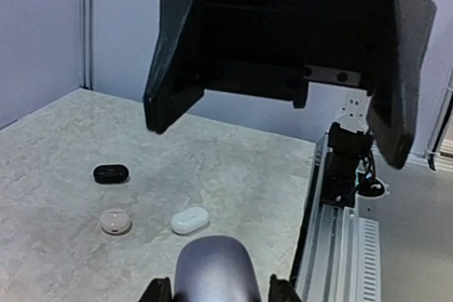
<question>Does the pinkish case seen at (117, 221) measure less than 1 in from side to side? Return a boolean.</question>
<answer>false</answer>
